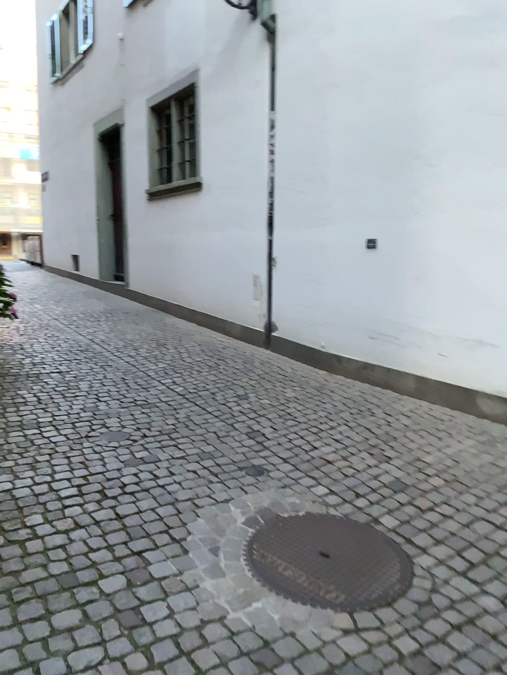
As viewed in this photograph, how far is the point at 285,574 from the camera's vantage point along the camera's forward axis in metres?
2.31

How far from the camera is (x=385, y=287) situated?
4.64m

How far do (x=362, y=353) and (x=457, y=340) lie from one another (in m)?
0.95

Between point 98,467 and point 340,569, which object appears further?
point 98,467

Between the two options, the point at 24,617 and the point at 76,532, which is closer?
the point at 24,617

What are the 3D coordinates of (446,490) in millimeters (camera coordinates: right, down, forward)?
(1052, 872, 3043)

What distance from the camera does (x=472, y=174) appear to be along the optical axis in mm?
3936

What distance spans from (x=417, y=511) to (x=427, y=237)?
2220 millimetres

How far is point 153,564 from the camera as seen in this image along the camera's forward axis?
231cm

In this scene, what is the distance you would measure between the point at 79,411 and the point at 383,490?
222cm

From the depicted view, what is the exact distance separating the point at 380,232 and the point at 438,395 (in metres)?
1.40

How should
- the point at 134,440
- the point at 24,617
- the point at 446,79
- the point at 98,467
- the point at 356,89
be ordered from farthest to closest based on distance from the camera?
the point at 356,89, the point at 446,79, the point at 134,440, the point at 98,467, the point at 24,617

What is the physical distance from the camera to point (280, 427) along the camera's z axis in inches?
155

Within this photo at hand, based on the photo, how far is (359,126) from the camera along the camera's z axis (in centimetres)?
468

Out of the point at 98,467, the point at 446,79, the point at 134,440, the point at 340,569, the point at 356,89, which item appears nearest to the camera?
the point at 340,569

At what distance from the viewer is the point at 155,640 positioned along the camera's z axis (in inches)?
74.5

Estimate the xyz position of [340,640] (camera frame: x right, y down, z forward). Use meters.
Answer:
(0.31, 1.09, 1.96)

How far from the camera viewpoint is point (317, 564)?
240 centimetres

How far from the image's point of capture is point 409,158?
4.36 meters

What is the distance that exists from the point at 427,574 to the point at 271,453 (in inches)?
52.2

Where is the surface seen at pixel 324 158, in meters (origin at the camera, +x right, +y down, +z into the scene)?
(0.64, -1.53, 4.98)

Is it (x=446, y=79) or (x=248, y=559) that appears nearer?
(x=248, y=559)

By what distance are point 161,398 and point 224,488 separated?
1.56 m
